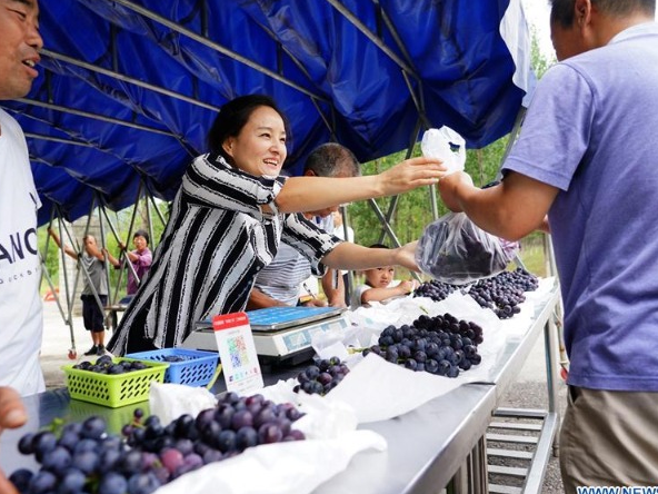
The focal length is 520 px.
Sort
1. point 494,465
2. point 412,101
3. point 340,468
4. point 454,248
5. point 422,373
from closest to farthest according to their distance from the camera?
point 340,468, point 422,373, point 454,248, point 494,465, point 412,101

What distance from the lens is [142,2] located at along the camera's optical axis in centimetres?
302

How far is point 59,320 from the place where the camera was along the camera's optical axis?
1346 centimetres

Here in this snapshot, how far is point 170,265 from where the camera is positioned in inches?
74.0

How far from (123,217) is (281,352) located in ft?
82.0

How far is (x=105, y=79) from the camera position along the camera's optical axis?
13.4ft

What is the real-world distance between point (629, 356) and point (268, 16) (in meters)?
2.66

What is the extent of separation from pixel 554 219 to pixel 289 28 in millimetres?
2447

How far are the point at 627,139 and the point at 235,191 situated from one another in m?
1.07

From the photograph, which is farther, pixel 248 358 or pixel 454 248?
pixel 454 248

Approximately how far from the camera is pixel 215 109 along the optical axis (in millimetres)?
4645

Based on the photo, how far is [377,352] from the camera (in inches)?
54.5

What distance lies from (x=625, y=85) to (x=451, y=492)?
1223mm

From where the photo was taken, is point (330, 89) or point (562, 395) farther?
point (562, 395)

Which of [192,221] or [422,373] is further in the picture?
[192,221]

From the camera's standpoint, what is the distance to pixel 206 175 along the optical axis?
1701mm

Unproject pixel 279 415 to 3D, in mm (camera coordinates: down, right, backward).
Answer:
(247, -73, -767)

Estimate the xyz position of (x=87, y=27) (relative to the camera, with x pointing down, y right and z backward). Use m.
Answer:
(-1.49, -1.64, -3.52)

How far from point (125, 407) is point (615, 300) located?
3.60 ft

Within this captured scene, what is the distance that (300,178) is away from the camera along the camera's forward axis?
1689mm

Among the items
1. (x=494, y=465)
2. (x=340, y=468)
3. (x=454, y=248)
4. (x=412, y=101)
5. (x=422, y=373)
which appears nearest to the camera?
(x=340, y=468)

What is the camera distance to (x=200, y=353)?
1.38 meters

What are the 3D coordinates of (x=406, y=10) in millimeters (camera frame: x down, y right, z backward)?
(-1354, 442, -3015)
